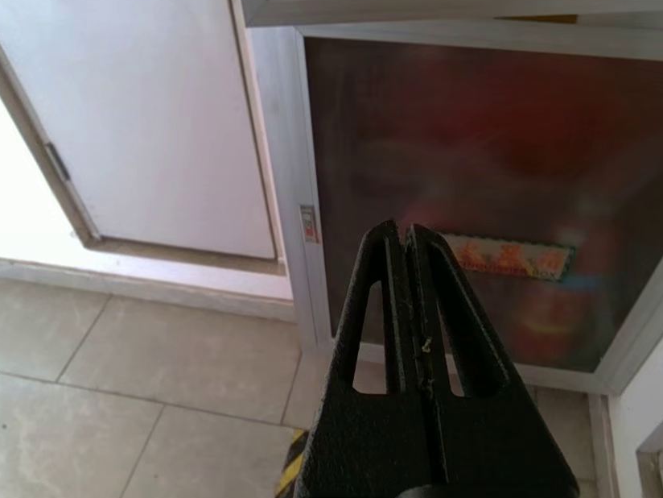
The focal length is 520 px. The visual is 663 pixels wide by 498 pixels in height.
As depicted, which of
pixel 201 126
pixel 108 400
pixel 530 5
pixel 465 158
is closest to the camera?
pixel 530 5

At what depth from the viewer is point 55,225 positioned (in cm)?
138.2

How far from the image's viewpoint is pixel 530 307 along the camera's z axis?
0.93 metres

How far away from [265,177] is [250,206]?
10.1 centimetres

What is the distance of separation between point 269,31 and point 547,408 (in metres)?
1.05

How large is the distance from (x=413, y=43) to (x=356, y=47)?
0.232 feet

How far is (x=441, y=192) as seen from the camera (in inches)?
31.23

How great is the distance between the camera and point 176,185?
4.014ft

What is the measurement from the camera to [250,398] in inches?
50.79

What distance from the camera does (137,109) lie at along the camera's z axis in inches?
42.83

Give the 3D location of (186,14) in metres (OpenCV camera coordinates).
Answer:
(-0.250, -0.404, 0.917)

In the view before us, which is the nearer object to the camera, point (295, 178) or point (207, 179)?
point (295, 178)

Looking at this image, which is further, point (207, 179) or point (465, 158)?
point (207, 179)

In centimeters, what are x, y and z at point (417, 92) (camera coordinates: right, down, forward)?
(11.3, -20.6, 68.1)

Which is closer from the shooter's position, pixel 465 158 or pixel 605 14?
pixel 605 14

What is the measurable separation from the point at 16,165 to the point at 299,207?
0.78 metres

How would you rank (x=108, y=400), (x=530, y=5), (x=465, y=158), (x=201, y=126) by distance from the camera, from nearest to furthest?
(x=530, y=5)
(x=465, y=158)
(x=201, y=126)
(x=108, y=400)

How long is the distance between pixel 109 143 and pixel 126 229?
278mm

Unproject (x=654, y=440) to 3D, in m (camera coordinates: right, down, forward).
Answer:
(0.560, 0.331, 0.865)

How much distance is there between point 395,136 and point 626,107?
0.30 meters

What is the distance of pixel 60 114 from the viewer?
1.15 m

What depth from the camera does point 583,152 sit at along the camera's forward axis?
686 millimetres

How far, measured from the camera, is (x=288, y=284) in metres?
1.34
